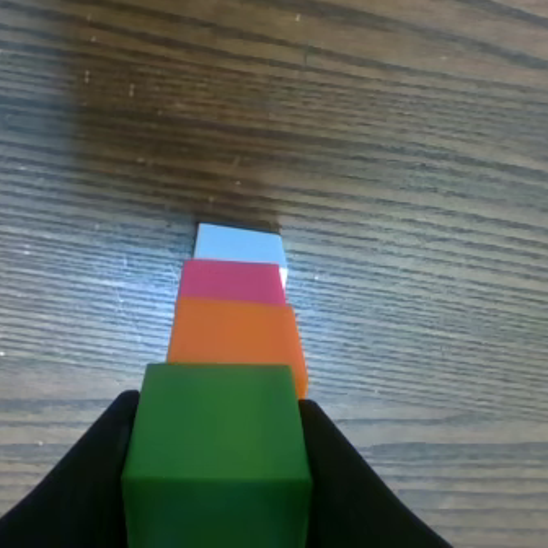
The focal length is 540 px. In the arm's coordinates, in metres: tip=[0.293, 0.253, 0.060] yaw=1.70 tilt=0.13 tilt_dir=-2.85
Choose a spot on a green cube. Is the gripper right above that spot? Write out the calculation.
Green cube: at (217, 447)
Spot straight below the gripper: (216, 423)
Gap right in the picture ~ 0.000 m
Gap up in the picture ~ 0.011 m (measured parallel to the ground, though from here the point appears below the landing spot)
Picture right, in the arm's axes = (cos(yaw), sin(yaw)) = (cos(1.70), sin(1.70)) = (-0.129, 0.992)
Picture up, in the arm's axes = (-sin(yaw), cos(yaw)) = (-0.992, -0.129)
Move = gap right * picture right + gap up * picture up = 0.000 * (-0.129, 0.992) + 0.011 * (-0.992, -0.129) = (-0.011, -0.001) m
New position = tip + move = (0.293, 0.253) + (-0.011, -0.001) = (0.282, 0.252) m
Distance to move = sqrt((-0.011)**2 + (-0.001)**2) = 0.011 m
Lined up (within 0.02 m)? 0.011 < 0.02, so yes
